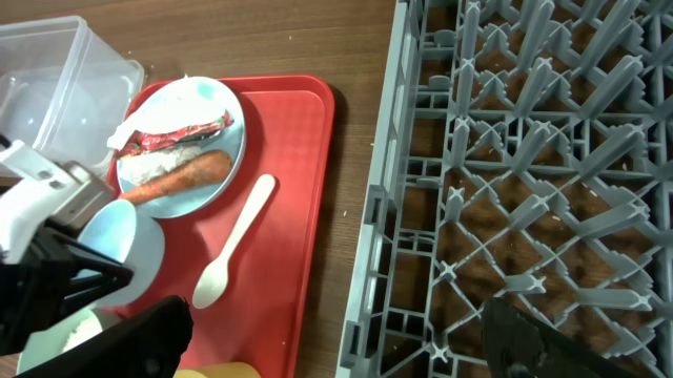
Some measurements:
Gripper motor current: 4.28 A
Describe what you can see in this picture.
A red tray on a brown table holds a plate with a carrot and a crumpled wrapper, a pale spoon, and some bowls, with a clear container beside it. A gripper is holding one of the bowls on the left. To the right is a large grey dish rack with rows of prongs, and it looks empty.
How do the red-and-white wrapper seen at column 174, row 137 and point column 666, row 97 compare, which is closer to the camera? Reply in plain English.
The nearer one is point column 666, row 97.
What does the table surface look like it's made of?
Wood, or something wood-like
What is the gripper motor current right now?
4.28 A
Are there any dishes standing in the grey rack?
No, none in view.
